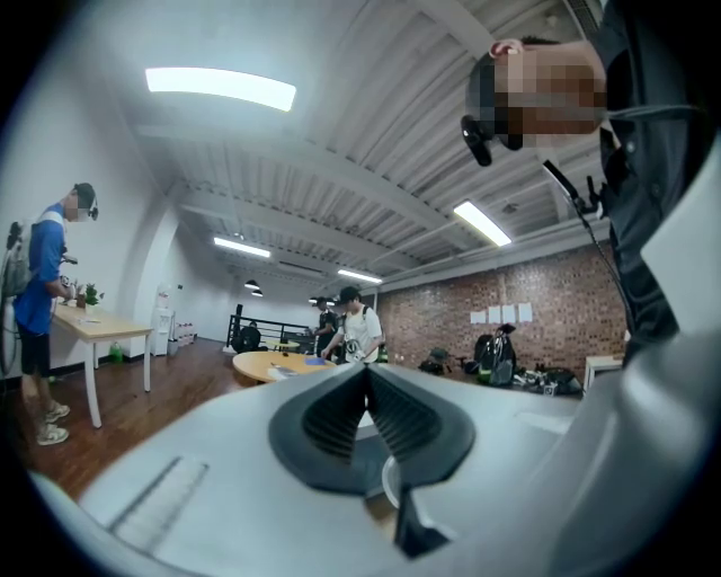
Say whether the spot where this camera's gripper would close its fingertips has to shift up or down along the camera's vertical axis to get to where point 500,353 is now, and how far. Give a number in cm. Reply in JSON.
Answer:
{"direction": "down", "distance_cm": 49.6}

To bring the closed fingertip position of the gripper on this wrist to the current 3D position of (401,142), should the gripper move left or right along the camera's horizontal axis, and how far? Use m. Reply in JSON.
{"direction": "right", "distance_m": 0.401}

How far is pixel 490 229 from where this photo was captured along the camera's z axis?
1.595 metres

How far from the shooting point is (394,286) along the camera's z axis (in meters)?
4.827

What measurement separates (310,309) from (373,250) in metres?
2.834

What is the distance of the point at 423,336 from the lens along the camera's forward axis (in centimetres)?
364.6

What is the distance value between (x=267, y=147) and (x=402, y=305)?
4243 mm

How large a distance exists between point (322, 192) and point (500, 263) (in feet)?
10.277

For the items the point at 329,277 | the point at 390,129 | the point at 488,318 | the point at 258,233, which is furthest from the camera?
the point at 329,277

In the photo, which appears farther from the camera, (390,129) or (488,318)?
(488,318)

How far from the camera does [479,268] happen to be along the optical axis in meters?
2.818

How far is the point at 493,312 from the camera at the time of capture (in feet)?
8.020

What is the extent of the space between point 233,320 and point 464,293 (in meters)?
5.579

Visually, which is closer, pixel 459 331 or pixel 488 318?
pixel 488 318

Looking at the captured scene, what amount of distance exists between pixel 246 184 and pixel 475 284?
4.190 metres

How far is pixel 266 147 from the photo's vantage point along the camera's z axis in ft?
3.945

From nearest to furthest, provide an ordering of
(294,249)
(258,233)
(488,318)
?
(488,318) < (258,233) < (294,249)

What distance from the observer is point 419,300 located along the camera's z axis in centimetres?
399.1

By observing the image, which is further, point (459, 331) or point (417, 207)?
point (459, 331)

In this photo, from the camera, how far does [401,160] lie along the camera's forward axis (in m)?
1.581

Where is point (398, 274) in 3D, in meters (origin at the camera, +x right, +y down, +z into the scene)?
(0.929, -0.167, 4.061)

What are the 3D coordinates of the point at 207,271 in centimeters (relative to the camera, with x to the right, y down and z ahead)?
(-417.2, -27.9, 374.6)

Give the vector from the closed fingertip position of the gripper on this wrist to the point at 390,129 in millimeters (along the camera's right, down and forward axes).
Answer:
(273, -1464, 1138)

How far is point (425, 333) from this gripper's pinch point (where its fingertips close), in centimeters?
397.0

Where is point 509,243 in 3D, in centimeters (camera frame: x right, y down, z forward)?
(231.1, -57.6, 209.4)

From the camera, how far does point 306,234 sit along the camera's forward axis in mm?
2792

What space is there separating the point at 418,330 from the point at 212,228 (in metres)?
5.370
